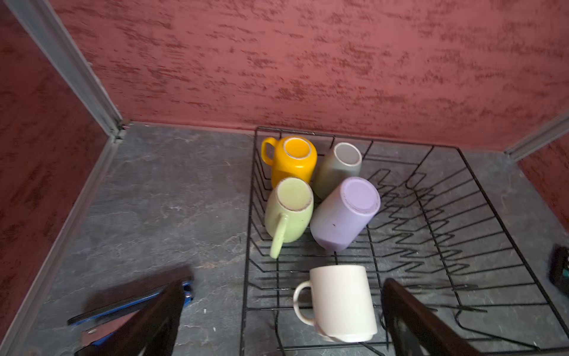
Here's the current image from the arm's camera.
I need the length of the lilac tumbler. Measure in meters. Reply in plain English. The actual length of the lilac tumbler is close to 0.139 meters.
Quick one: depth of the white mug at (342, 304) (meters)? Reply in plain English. In this image, the depth of the white mug at (342, 304) is roughly 0.262 meters.
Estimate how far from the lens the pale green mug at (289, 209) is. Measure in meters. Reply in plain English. The photo places the pale green mug at (289, 209) at a depth of 0.290 meters.
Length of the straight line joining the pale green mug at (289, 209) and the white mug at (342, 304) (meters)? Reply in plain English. In the real scene, the pale green mug at (289, 209) and the white mug at (342, 304) are separated by 0.135 meters, point to point.
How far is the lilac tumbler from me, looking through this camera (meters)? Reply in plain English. As far as I can tell, the lilac tumbler is 0.281 meters from the camera.
